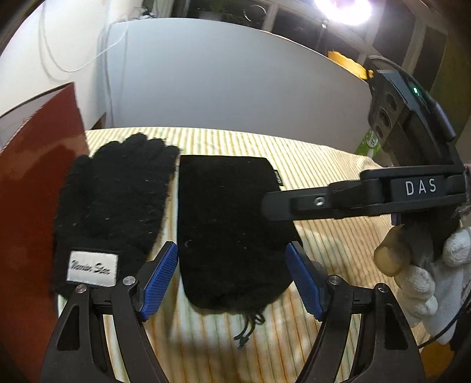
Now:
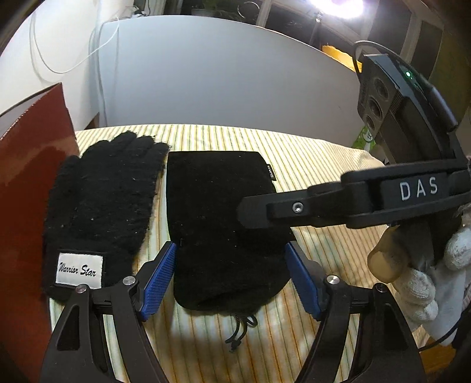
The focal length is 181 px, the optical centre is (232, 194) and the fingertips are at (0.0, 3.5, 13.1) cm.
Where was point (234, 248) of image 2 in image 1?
[243, 250]
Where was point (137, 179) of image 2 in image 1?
[149, 180]
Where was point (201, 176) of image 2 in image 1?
[210, 180]
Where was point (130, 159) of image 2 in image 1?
[141, 160]
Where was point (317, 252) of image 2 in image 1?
[320, 254]
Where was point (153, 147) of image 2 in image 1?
[164, 150]
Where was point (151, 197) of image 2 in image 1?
[163, 198]
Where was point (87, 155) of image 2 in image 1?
[98, 155]
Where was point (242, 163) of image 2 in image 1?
[250, 169]
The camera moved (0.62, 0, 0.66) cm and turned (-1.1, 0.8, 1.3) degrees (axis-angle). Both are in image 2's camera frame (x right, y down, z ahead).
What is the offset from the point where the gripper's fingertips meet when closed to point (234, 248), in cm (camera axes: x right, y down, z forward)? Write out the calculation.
Match in image 1: (243, 250)
Lens distortion: small
Without the rotation = (243, 250) rotated by (1.1, -0.8, -1.3) degrees = (242, 246)
Parallax in x = 242 − 234 = 8 px, too small to triangulate
Estimated depth ≈ 11.6 cm
Right of the camera = (x − centre x) × depth / focal length = (234 − 232) × 11.6 / 181 = 0.1 cm
Down from the camera = (y − centre y) × depth / focal length = (248 − 194) × 11.6 / 181 = 3.5 cm
Offset = (right, down, depth) − fingertips = (0.1, 3.5, 11.6) − (0.0, 3.5, 13.1) = (0.1, 0.0, -1.5) cm
If I closed now, would that point be between the fingertips? yes
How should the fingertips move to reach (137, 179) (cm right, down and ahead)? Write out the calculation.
Match in image 1: (149, 180)
Lens distortion: too large to triangulate
Estimated depth ≈ 13.4 cm
Right of the camera ≈ -7.9 cm
Down from the camera ≈ -1.3 cm
Offset = (right, down, depth) − fingertips = (-7.9, -1.3, 13.4) − (0.0, 3.5, 13.1) = (-7.9, -4.8, 0.3) cm
If I closed now, would that point be between the fingertips? no
